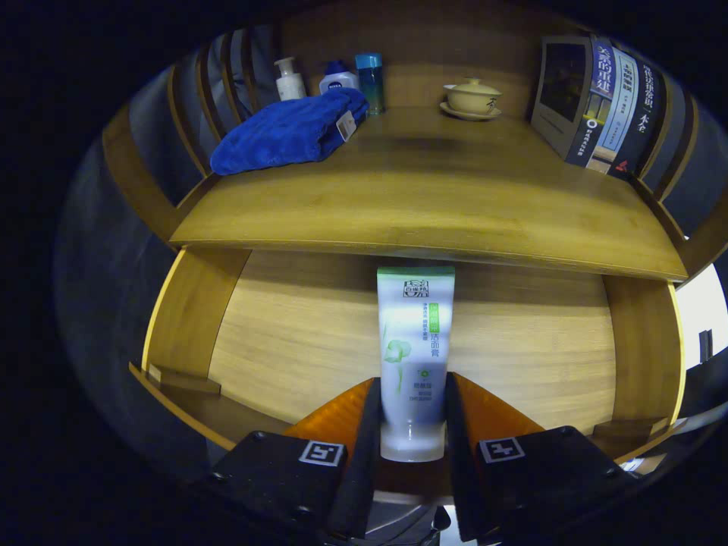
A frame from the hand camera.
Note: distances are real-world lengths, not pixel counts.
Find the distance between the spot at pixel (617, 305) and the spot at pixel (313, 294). 38.8 centimetres
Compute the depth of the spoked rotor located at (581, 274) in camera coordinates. Not visible
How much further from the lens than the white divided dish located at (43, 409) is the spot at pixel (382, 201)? No white divided dish in this image
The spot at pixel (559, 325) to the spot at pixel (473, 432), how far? 23.4 centimetres
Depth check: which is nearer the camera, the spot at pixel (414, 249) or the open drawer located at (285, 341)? The spot at pixel (414, 249)
